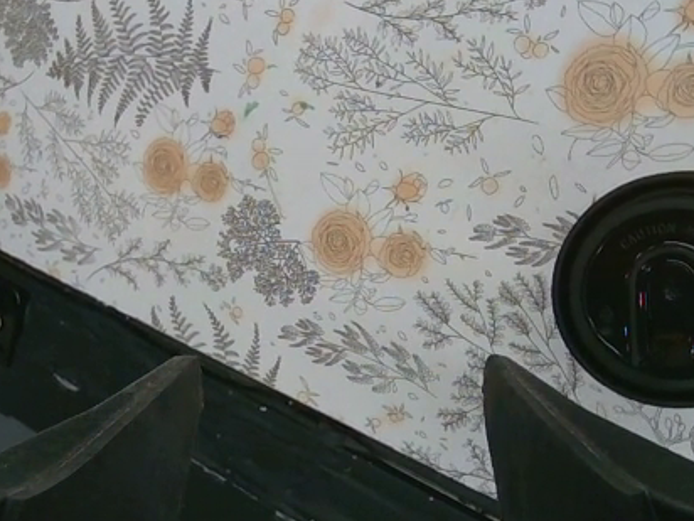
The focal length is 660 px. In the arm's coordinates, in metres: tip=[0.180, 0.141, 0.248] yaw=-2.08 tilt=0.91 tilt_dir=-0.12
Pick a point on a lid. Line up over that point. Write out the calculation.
Lid: pixel (684, 282)
Where the gripper would land: (536, 298)
Error right in the picture ≈ 0.070 m
Error up in the picture ≈ 0.015 m
Picture right, in the arm's axes = (cos(yaw), sin(yaw)) = (cos(-2.08), sin(-2.08)) = (-0.487, -0.873)
Picture up, in the arm's axes = (-sin(yaw), cos(yaw)) = (0.873, -0.487)
Move = error right × picture right + error up × picture up = 0.070 × (-0.487, -0.873) + 0.015 × (0.873, -0.487) = (-0.021, -0.068) m
New position = tip + move = (0.180, 0.141) + (-0.021, -0.068) = (0.159, 0.073) m
Length of the move = √((-0.021)² + (-0.068)²) = 0.071 m
Lined up before the move (within 0.02 m)? 0.071 ≥ 0.02, so no
